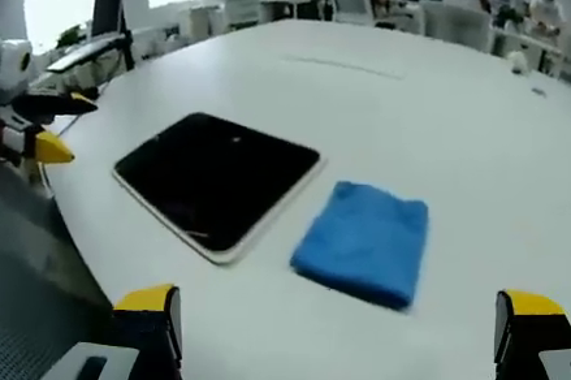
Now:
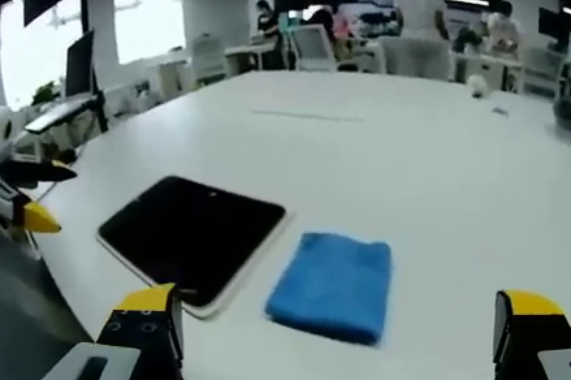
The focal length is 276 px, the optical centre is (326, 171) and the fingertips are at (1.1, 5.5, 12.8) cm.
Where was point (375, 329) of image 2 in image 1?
[406, 293]
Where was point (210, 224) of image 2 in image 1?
[236, 165]
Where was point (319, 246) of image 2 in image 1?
[353, 197]
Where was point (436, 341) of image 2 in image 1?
[463, 314]
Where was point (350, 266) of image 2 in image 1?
[385, 222]
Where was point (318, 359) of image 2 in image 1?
[340, 320]
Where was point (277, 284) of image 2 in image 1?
[306, 234]
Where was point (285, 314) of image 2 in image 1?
[312, 267]
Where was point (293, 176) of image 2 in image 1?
[328, 122]
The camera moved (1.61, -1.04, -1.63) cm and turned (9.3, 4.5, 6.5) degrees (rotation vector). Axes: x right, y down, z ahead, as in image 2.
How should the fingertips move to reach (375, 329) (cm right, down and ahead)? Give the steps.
In image 1: (406, 293)
Lens distortion: too large to triangulate
Depth ≈ 16.8 cm
Right of the camera ≈ 3.4 cm
Down from the camera ≈ 11.1 cm
From the fingertips = (right, down, depth) − fingertips = (3.4, 11.1, 16.8) − (1.1, 5.5, 12.8) = (2.3, 5.6, 4.0) cm
Between the fingers? no
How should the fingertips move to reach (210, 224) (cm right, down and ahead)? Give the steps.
In image 1: (236, 165)
Lens distortion: small
Corrected for the turn = (236, 165) rotated by (-9.3, -4.5, -6.5) degrees = (212, 222)
Disparity in x = 212 − 210 = 2 px, too small to triangulate
Depth ≈ 28.6 cm
Right of the camera ≈ -13.1 cm
Down from the camera ≈ 6.0 cm
From the fingertips = (right, down, depth) − fingertips = (-13.1, 6.0, 28.6) − (1.1, 5.5, 12.8) = (-14.2, 0.5, 15.8) cm
Between the fingers? no
